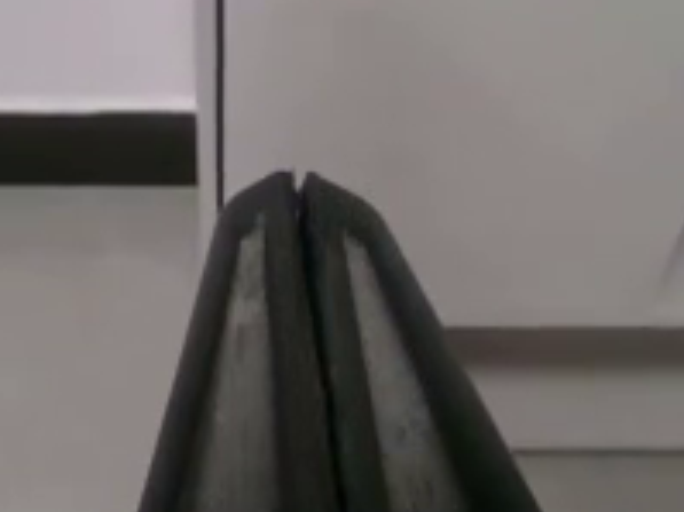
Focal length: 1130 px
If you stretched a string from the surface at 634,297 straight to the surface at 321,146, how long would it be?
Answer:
18.4 centimetres
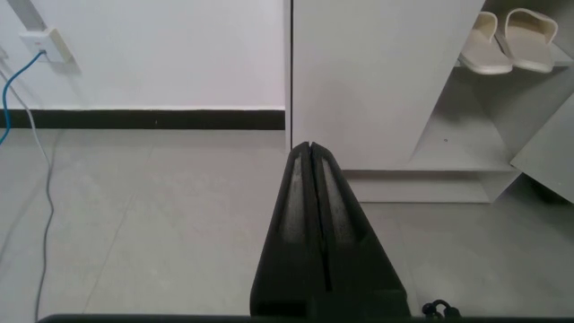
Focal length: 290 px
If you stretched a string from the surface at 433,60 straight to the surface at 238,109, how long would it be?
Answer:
45.7 centimetres
